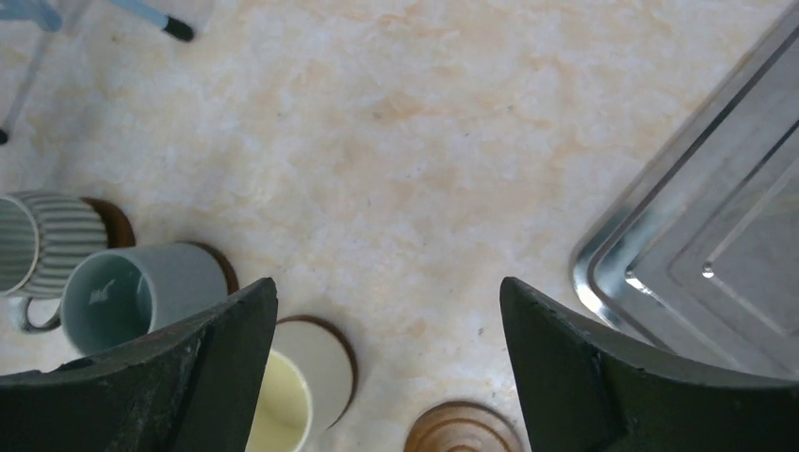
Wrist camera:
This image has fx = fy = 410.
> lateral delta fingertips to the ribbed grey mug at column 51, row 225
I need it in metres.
left by 0.297 m
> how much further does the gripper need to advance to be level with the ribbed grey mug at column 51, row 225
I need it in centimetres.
14.7 cm
